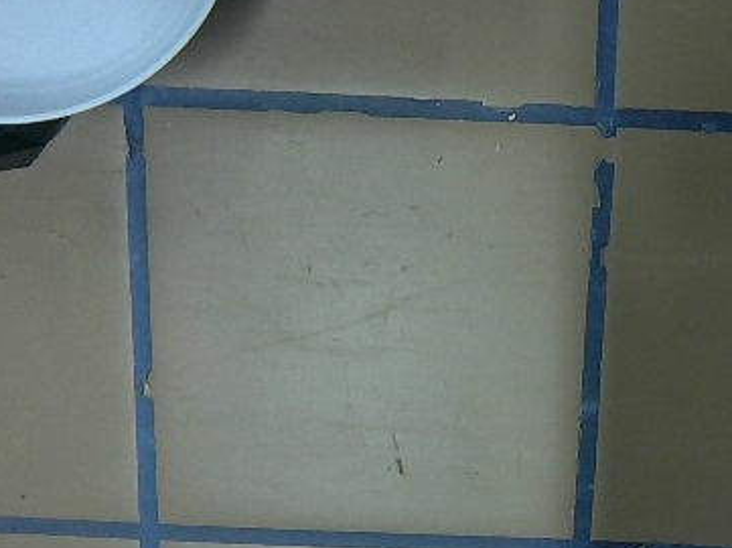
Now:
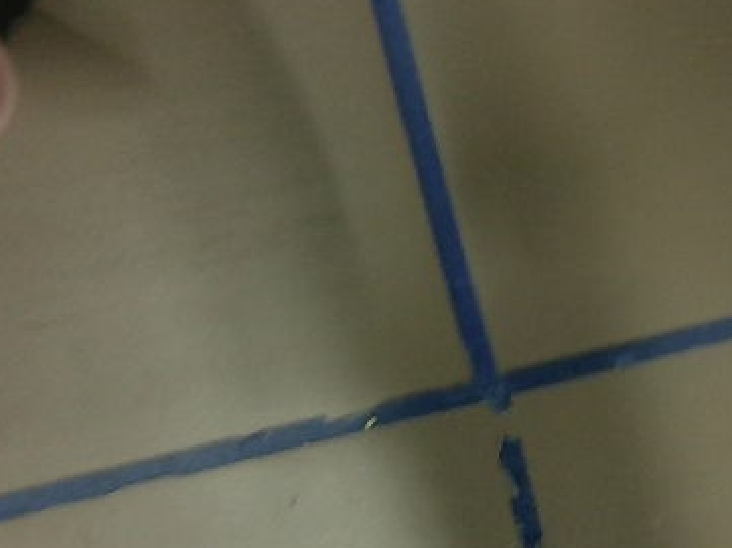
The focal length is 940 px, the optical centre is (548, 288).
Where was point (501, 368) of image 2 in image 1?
[617, 104]
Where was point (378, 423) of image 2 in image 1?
[516, 119]
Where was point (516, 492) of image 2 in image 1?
[598, 204]
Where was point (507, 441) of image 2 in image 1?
[604, 162]
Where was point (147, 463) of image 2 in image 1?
[348, 98]
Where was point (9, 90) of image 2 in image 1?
out of view
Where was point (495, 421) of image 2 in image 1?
[601, 143]
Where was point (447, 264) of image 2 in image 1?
[600, 14]
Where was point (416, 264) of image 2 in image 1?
[578, 7]
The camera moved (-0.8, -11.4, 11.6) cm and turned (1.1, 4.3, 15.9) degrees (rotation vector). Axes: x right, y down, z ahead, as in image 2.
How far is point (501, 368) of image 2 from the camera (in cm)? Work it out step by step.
Match in image 1: (617, 104)
Lens distortion: small
Corrected for the turn = (617, 104) rotated by (-1.1, -4.3, -15.9) degrees = (497, 120)
Parallax in y = 120 - 368 = -248 px
Pixels from centre = 120 - 288 = -168 px
Depth = (focal length × move down - pixels from centre × move ahead) / parallax = (940 × (-11.4) - (-168) × 11.6) / (-248) = (-10716 - (-1948.8)) / (-248) = -8767.2 / (-248) = 35.4 cm
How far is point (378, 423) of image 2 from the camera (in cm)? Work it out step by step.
Match in image 1: (516, 119)
Lens distortion: small
Corrected for the turn = (516, 119) rotated by (-1.1, -4.3, -15.9) degrees = (403, 161)
Parallax in y = 161 - 423 = -262 px
Pixels from centre = 161 - 288 = -127 px
Depth = (focal length × move down - pixels from centre × move ahead) / parallax = (940 × (-11.4) - (-127) × 11.6) / (-262) = (-10716 - (-1473.2)) / (-262) = -9242.8 / (-262) = 35.3 cm
